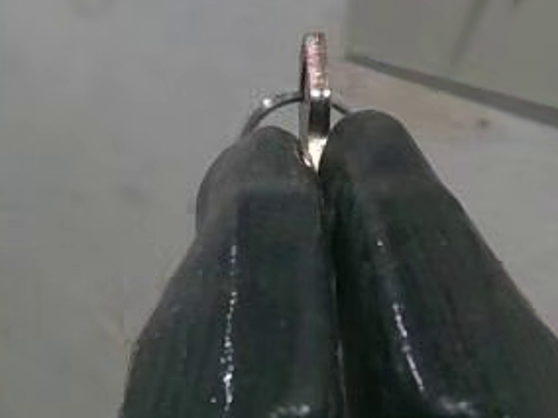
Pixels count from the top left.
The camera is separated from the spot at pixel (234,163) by 3 inches.
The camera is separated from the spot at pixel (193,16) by 21 inches.
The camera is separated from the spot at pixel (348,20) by 18 inches.
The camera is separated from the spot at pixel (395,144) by 3 inches.
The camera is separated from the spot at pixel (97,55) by 25 inches.
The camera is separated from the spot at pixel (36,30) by 27 inches.
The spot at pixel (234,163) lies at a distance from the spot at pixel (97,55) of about 22 inches.
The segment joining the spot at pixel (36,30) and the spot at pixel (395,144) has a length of 25 inches.
